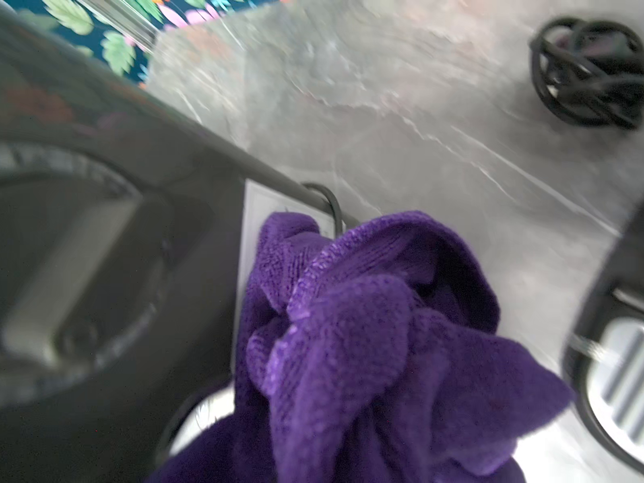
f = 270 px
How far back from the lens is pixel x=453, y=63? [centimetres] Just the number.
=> 25.8
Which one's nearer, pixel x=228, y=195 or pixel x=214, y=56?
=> pixel x=228, y=195
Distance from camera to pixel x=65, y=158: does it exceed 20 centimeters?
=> no
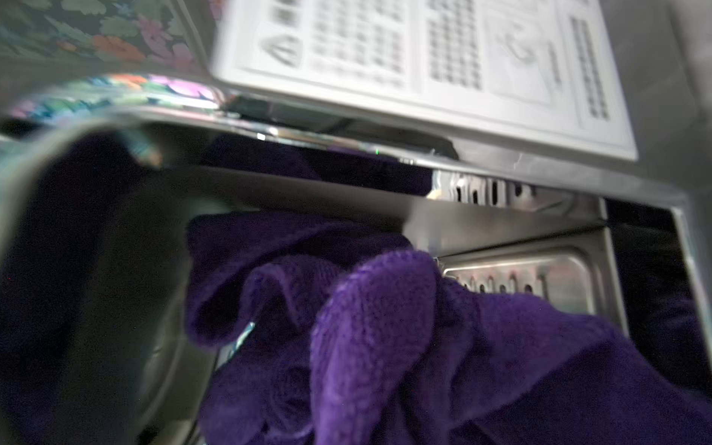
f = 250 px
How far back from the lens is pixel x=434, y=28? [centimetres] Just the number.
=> 5.9
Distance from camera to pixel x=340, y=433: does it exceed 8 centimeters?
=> no
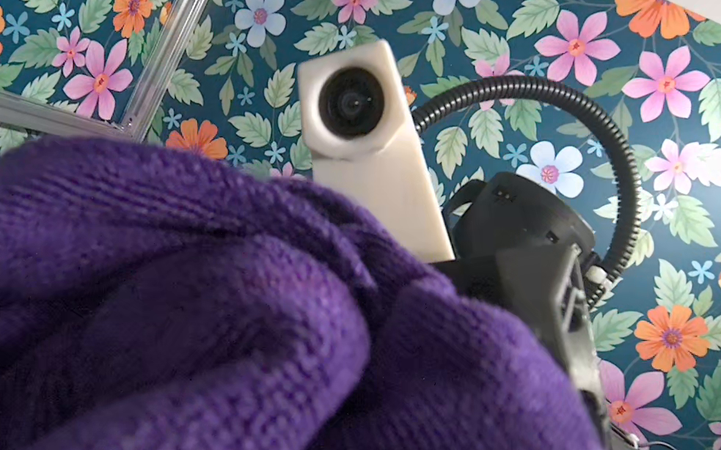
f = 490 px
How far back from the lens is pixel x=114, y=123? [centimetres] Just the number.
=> 79.0
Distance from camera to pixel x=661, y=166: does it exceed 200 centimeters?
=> no
